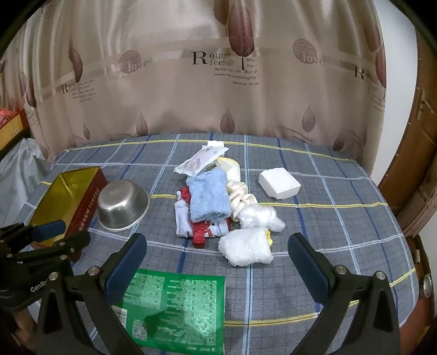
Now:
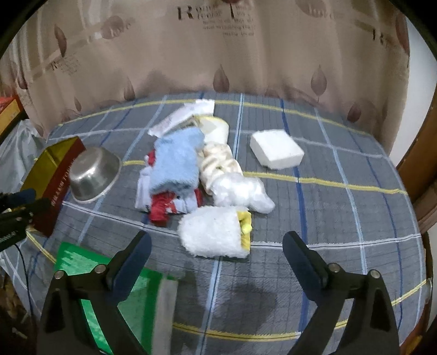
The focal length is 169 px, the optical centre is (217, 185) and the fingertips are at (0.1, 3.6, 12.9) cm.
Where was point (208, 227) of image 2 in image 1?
[245, 243]
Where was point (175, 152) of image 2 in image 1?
[212, 189]
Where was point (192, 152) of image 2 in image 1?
[225, 189]
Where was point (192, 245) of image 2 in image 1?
[235, 257]
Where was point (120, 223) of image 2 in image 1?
[162, 247]
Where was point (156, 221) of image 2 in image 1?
[198, 243]
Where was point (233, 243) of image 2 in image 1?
[265, 252]
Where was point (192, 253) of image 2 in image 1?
[234, 263]
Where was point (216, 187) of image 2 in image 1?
[243, 215]
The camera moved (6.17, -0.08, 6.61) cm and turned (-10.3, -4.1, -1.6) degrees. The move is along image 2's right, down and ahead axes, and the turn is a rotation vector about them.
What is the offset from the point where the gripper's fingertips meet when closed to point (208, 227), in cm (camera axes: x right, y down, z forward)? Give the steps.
Same point in image 1: (245, 243)
Lens distortion: small
With the camera's turn undone = (245, 243) rotated by (10.3, 4.1, 1.6) degrees = (255, 212)
Parallax in x = 255 - 208 = 47 px
Pixels from centre = 255 - 217 = 38 px
Depth = (focal length × move right - pixels from centre × move ahead) / parallax = (169 × 6.17 - 38 × 6.61) / 47 = (1042.73 - 251.18) / 47 = 791.55 / 47 = 16.8 cm
Right of the camera = (x - centre x) × depth / focal length = (208 - 217) × 16.8 / 169 = -0.9 cm
Down from the camera = (y - centre y) × depth / focal length = (227 - 185) × 16.8 / 169 = 4.2 cm
Offset = (right, down, depth) - fingertips = (-0.9, 4.2, 16.8) - (0.1, 3.6, 12.9) = (-1.0, 0.6, 3.9) cm
Between the fingers? no
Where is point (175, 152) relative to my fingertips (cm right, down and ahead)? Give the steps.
Same point in image 1: (212, 189)
Lens distortion: small
With the camera's turn undone = (212, 189) rotated by (10.3, 4.1, 1.6) degrees = (224, 158)
Parallax in x = 224 - 175 = 49 px
Pixels from centre = 224 - 217 = 7 px
Depth = (focal length × move right - pixels from centre × move ahead) / parallax = (169 × 6.17 - 7 × 6.61) / 49 = (1042.73 - 46.27) / 49 = 996.46 / 49 = 20.3 cm
Right of the camera ≈ -5.3 cm
Down from the camera ≈ -4.1 cm
Offset = (right, down, depth) - fingertips = (-5.3, -4.1, 20.3) - (0.1, 3.6, 12.9) = (-5.4, -7.7, 7.4) cm
Between the fingers? no
